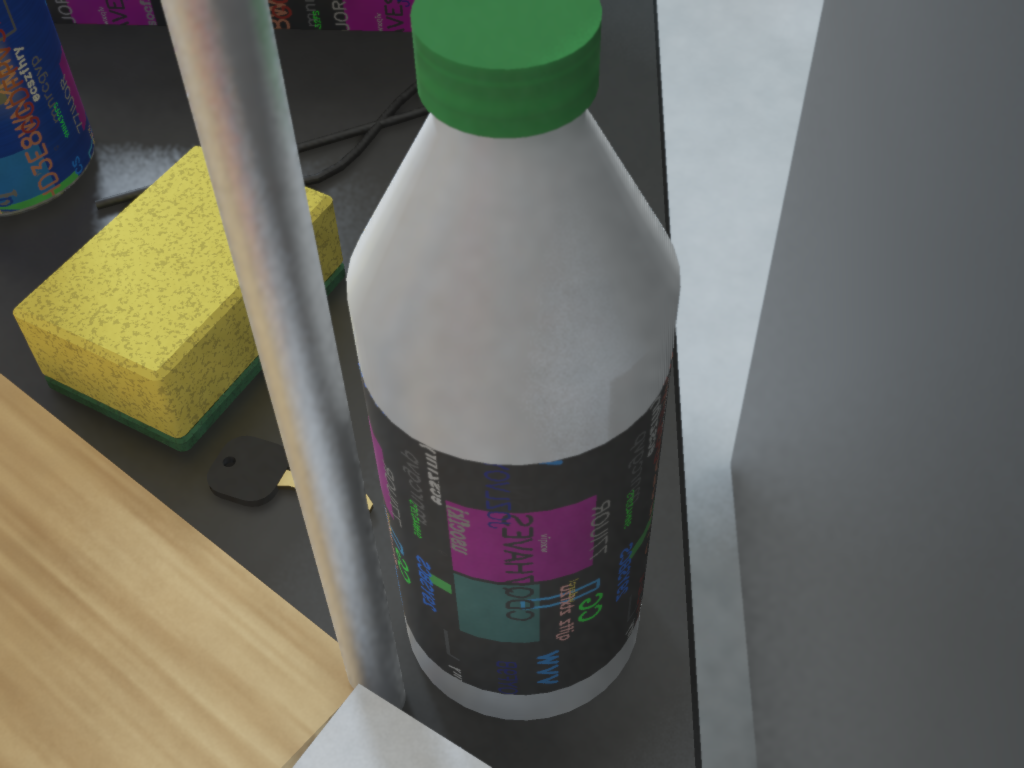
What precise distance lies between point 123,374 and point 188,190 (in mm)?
74

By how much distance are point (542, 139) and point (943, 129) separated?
0.47 metres

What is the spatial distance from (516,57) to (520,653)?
6.05 inches

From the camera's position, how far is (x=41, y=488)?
0.35 metres

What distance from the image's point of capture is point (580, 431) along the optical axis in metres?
0.22

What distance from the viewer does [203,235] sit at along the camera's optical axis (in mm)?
381

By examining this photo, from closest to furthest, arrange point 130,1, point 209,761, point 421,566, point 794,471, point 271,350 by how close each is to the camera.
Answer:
point 271,350
point 421,566
point 209,761
point 130,1
point 794,471

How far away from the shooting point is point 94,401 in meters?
0.38

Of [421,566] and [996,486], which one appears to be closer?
[421,566]

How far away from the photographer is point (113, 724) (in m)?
0.30

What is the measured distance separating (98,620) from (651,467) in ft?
0.52

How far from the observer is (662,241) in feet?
0.75

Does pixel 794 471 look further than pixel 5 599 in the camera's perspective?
Yes

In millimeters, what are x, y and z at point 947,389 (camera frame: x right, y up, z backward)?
(212, -3, -588)

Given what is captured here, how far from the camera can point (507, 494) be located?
0.23 meters

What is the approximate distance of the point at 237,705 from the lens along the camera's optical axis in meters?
0.30

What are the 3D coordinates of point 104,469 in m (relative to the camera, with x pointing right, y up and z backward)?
(-0.118, -0.025, -0.350)
